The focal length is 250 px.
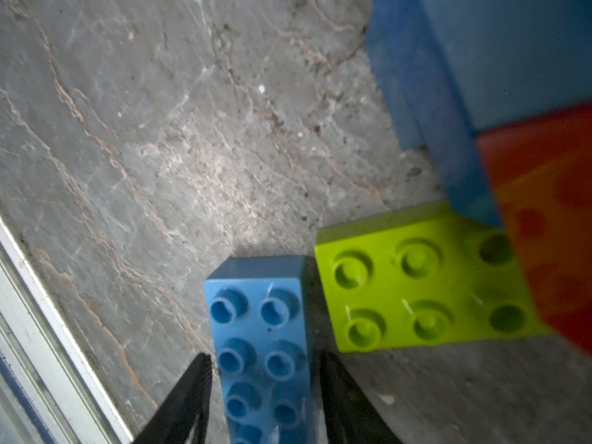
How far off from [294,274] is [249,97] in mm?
57

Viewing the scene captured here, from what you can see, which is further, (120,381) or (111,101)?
(120,381)

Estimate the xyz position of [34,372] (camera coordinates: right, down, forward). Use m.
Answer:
(-0.152, 0.082, 0.128)

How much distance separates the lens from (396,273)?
0.068 metres

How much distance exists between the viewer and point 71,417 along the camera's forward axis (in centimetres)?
12.9

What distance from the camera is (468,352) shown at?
0.090 m

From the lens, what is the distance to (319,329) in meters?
0.096

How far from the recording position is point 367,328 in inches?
2.87

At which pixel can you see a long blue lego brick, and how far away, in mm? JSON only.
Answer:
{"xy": [262, 346], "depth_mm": 82}

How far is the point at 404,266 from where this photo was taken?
6.8 centimetres

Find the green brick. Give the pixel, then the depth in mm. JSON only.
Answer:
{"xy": [415, 292], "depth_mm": 68}

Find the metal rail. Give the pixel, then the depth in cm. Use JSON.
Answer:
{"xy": [4, 307], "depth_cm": 12.1}

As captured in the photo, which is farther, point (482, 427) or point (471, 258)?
point (482, 427)

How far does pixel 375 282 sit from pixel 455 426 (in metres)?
0.069

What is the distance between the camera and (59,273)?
0.363ft

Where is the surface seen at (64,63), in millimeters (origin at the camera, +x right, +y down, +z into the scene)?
(-92, -59, 90)

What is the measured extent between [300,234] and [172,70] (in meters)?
0.071

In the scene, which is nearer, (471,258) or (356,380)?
(471,258)

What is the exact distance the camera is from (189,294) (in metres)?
0.101
